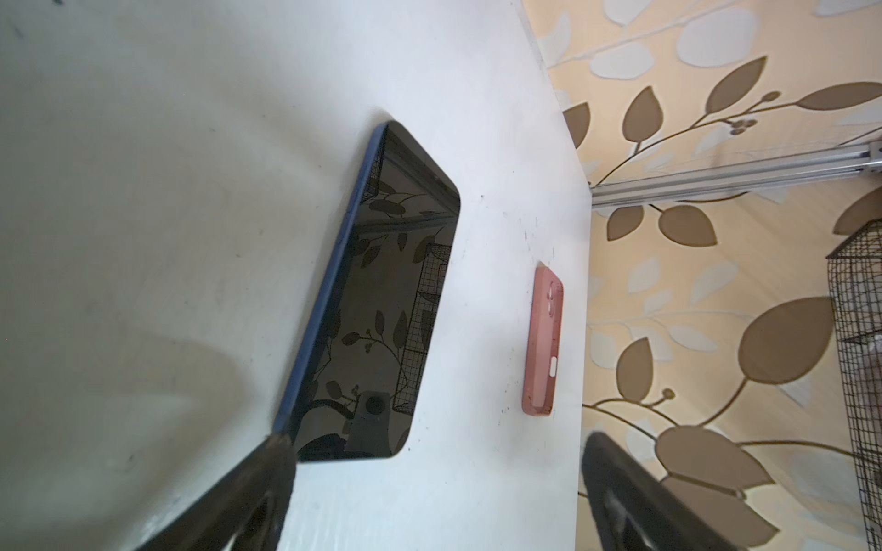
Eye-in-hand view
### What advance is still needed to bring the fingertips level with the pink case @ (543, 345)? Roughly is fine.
About 20 cm

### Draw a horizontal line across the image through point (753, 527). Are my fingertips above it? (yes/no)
Yes

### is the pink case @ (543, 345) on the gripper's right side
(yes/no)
Yes

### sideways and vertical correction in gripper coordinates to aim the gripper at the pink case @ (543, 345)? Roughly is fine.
12 cm right / 13 cm down

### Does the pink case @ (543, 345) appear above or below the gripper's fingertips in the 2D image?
Above

